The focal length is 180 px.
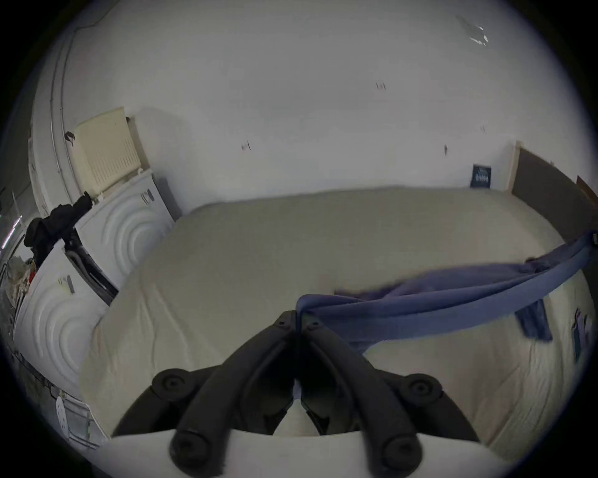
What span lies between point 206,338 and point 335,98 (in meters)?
0.891

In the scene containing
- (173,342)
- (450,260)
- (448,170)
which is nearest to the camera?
(173,342)

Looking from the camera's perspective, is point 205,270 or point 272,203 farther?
point 272,203

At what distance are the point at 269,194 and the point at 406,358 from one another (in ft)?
2.823

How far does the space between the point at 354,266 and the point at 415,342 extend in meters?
0.214

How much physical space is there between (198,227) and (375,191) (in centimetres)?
78.9

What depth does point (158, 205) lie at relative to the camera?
804 millimetres

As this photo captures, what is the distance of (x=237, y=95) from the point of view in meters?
0.580

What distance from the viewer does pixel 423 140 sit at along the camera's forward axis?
23.25 inches

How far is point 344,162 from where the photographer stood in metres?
0.732

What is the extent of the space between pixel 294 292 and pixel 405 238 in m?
0.329

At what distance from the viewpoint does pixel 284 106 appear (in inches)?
23.90

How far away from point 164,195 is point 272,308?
1168 mm

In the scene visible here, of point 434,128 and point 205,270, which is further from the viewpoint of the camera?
point 434,128

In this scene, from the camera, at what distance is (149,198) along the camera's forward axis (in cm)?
73.9

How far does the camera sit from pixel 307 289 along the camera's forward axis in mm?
362

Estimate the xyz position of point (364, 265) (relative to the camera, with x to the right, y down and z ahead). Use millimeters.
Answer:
(148, 59, 385)

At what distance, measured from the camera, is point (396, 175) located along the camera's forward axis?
0.721 metres

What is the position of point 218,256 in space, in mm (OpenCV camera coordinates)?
(-251, 52, 507)

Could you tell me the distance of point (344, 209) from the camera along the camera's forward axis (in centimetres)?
60.4

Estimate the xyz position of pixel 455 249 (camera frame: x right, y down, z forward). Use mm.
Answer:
(419, 27, 353)

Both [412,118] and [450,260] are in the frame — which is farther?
[412,118]

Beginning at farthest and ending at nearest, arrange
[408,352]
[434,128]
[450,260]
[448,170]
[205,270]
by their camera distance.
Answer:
[448,170] → [434,128] → [205,270] → [450,260] → [408,352]
